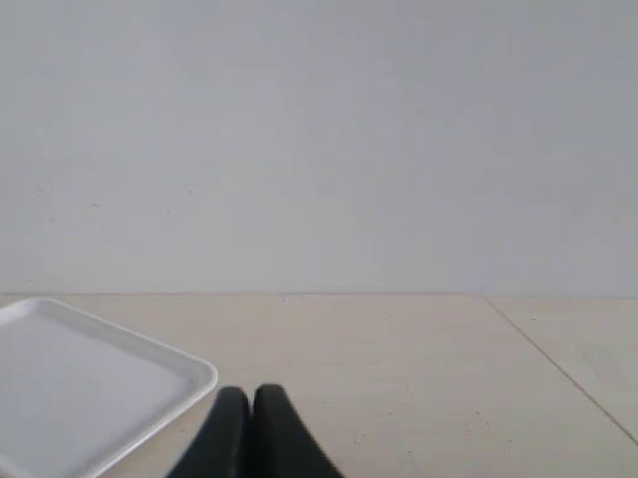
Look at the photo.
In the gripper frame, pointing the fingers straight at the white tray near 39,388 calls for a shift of 17.8 centimetres to the left and 20.2 centimetres down.
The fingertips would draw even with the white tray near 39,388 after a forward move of 34.5 centimetres.
